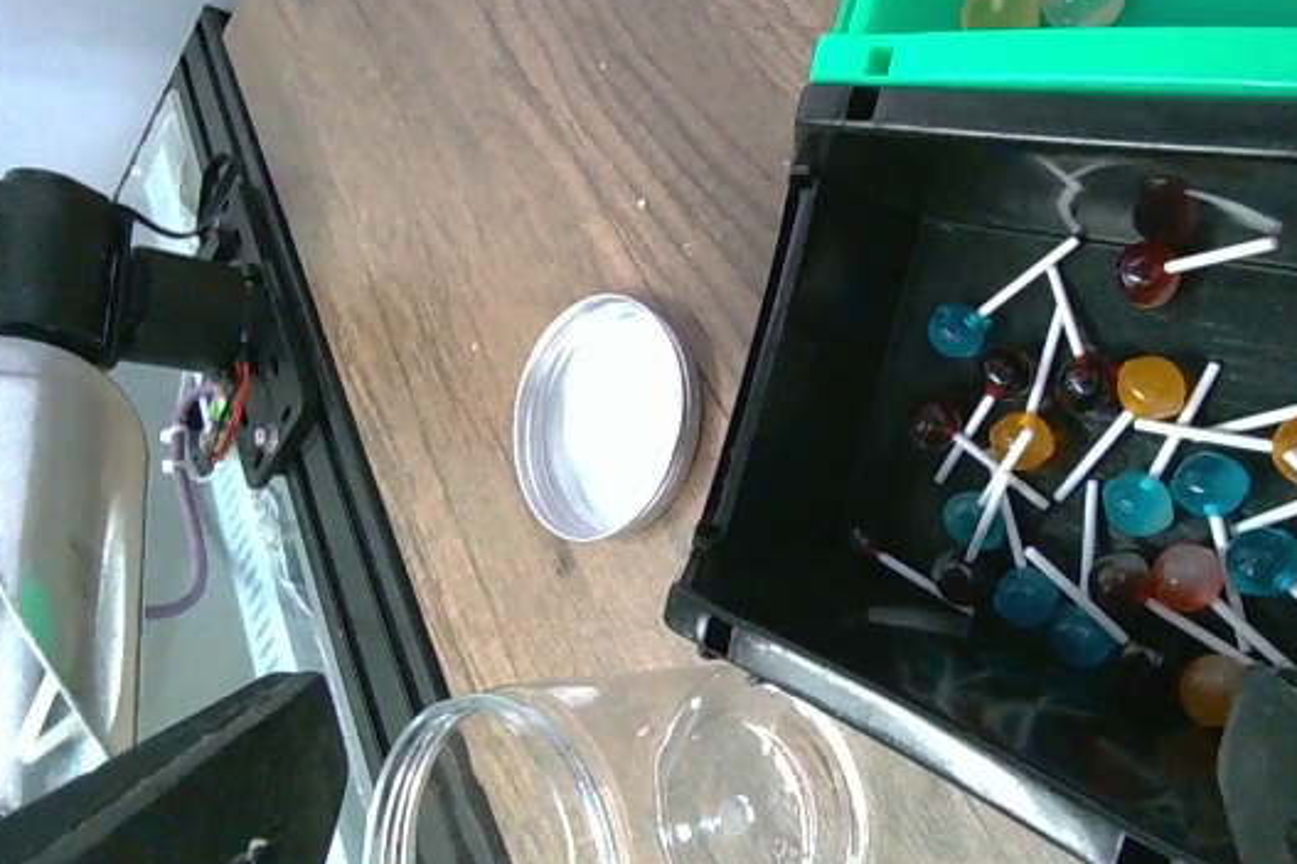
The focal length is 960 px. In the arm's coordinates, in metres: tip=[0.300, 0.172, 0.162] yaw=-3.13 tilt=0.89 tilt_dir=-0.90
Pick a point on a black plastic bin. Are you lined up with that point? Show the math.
Black plastic bin: at (931, 178)
Where the gripper would land, going straight down: (1176, 662)
Gap right in the image ~ -0.035 m
Gap up in the image ~ 0.106 m
Image right, in the arm's axes = (cos(yaw), sin(yaw)) = (cos(-3.13), sin(-3.13)) = (-1.000, -0.012)
Image up, in the arm's axes = (-sin(yaw), cos(yaw)) = (0.012, -1.000)
Move = gap right * image right + gap up * image up = -0.035 * (-1.000, -0.012) + 0.106 * (0.012, -1.000) = (0.036, -0.106) m
New position = tip + move = (0.300, 0.172) + (0.036, -0.106) = (0.336, 0.066) m
Distance to move = sqrt(0.036**2 + (-0.106)**2) = 0.112 m
Lined up (within 0.02 m)? 0.112 >= 0.02, so no
